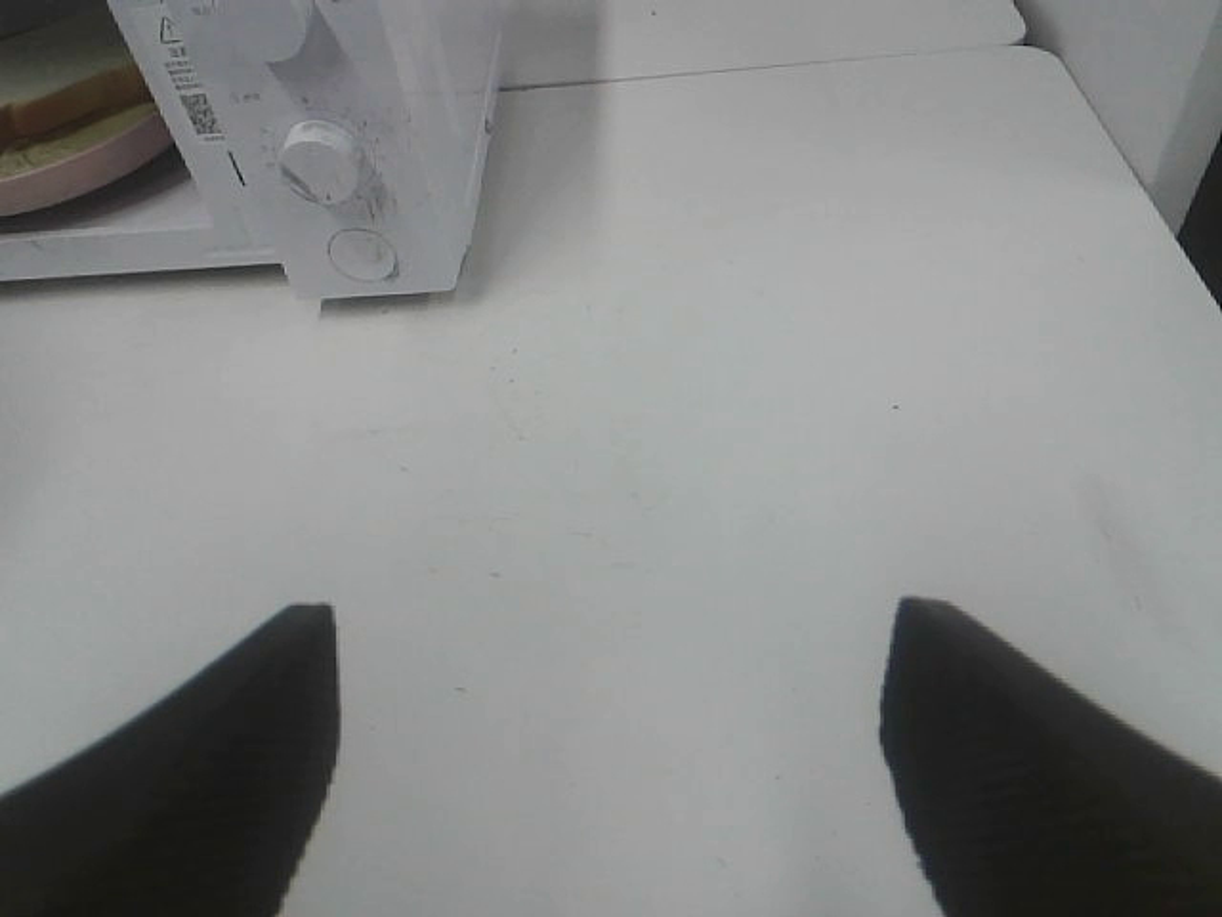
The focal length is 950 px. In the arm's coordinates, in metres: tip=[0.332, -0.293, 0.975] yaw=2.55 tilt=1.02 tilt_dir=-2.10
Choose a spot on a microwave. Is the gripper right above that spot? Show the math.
Microwave: at (325, 125)
Going straight down, the gripper lands: below the image
Gap right in the image ≈ -0.143 m
Gap up in the image ≈ 0.340 m
Image right, in the arm's axes = (cos(yaw), sin(yaw)) = (cos(2.55), sin(2.55)) = (-0.830, 0.558)
Image up, in the arm's axes = (-sin(yaw), cos(yaw)) = (-0.558, -0.830)
Move = gap right × image right + gap up × image up = -0.143 × (-0.830, 0.558) + 0.340 × (-0.558, -0.830) = (-0.071, -0.362) m
Goal = tip + move = (0.332, -0.293) + (-0.071, -0.362) = (0.261, -0.655) m
Distance to move = √((-0.071)² + (-0.362)²) = 0.369 m
Lined up (within 0.02 m)? 0.369 ≥ 0.02, so no
